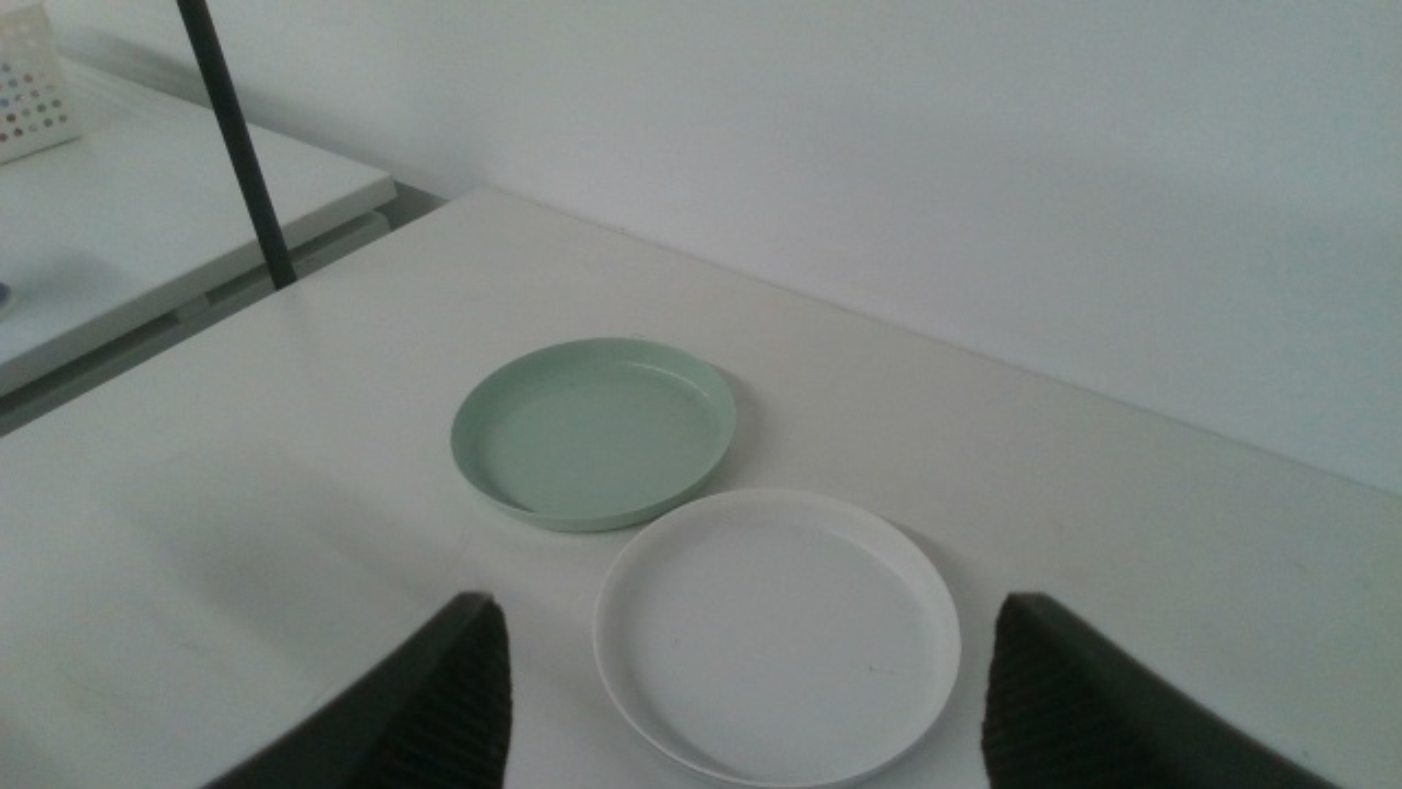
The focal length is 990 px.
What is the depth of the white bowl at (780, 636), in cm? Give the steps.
Physical span: about 18.5 cm
Edges: (594, 638), (960, 638)
Apparent span = 960 - 594 = 366 px
Depth = focal length * physical span / apparent span = 990 * 18.5 / 366 = 50.0 cm
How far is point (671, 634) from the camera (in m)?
0.522
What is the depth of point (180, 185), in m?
0.975
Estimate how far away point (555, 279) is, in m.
0.818
